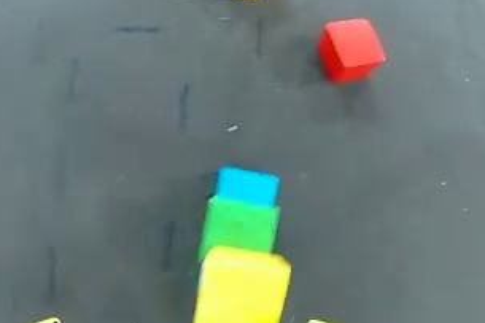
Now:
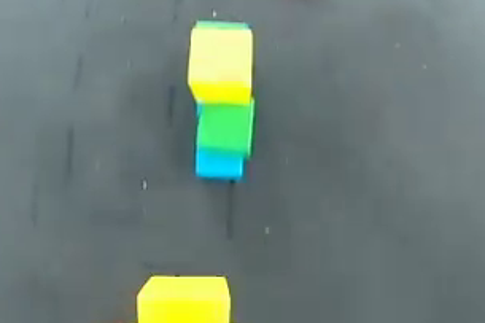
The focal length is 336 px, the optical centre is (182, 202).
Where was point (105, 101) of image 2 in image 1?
[90, 225]
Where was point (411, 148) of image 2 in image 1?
[426, 309]
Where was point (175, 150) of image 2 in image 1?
[170, 300]
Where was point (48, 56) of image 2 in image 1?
[22, 146]
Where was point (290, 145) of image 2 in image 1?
[299, 308]
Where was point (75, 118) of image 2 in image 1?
[55, 238]
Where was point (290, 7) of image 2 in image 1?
[331, 124]
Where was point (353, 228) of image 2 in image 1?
out of view
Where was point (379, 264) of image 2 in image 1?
out of view
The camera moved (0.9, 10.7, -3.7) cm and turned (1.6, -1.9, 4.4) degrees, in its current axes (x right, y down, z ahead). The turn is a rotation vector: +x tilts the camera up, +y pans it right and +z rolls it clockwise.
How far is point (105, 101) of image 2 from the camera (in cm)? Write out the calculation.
In image 1: (90, 225)
Lens distortion: too large to triangulate
Depth by eye ≈ 25.7 cm
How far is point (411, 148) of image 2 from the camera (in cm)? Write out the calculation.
In image 1: (426, 309)
Lens distortion: too large to triangulate
Depth by eye ≈ 21.0 cm
